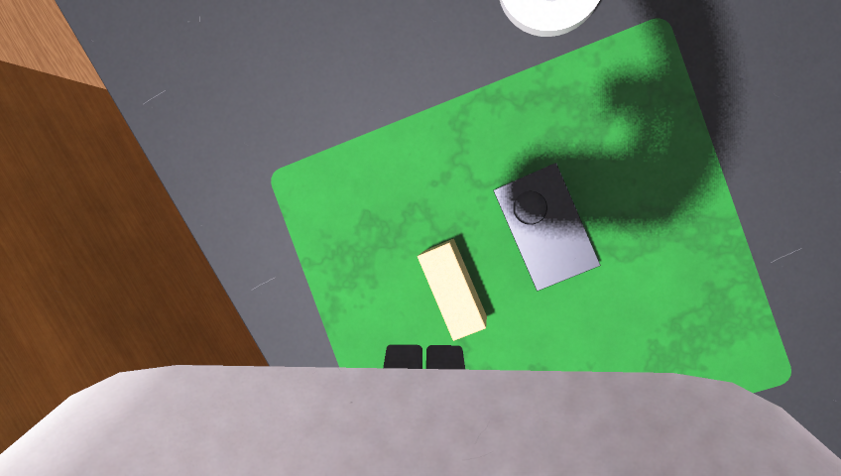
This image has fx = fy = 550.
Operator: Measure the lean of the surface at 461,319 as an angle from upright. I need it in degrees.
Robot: ~90 deg
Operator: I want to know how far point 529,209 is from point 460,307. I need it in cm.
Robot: ~11 cm
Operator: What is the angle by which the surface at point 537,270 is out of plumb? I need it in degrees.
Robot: ~90 deg
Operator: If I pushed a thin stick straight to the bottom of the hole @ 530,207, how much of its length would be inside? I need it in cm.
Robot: ~1 cm
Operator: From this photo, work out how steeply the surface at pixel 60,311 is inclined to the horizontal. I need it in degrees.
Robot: ~90 deg
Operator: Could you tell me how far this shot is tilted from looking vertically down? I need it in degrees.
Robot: ~9 deg
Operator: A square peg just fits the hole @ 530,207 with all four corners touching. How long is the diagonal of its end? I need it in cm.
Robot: ~3 cm
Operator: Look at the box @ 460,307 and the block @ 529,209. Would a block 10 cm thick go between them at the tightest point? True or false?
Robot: false
